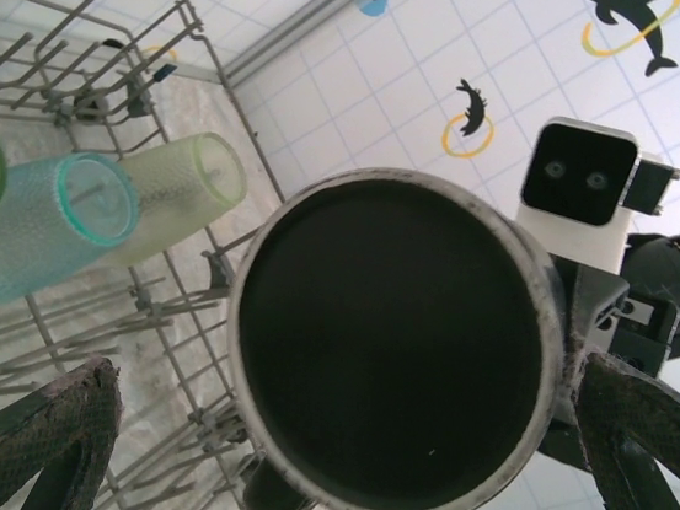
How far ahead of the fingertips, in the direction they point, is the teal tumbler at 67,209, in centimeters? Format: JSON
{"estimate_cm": 14.6}
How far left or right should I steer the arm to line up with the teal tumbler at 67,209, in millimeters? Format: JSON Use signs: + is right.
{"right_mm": -141}
